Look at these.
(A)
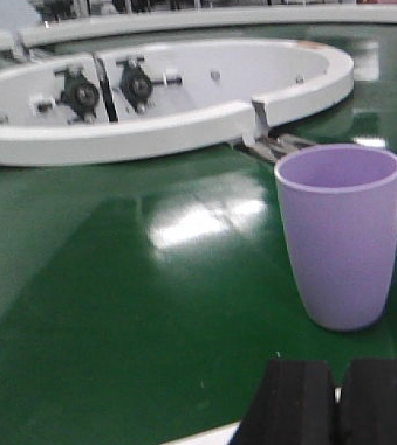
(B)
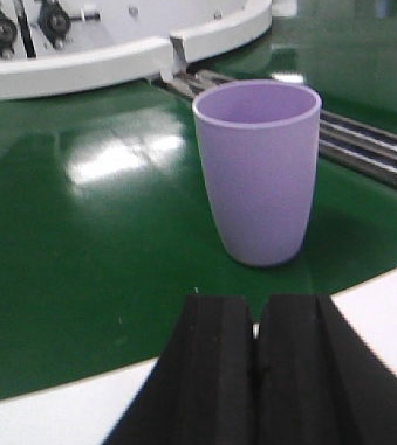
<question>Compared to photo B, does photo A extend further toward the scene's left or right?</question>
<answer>left</answer>
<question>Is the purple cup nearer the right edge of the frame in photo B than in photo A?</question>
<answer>no</answer>
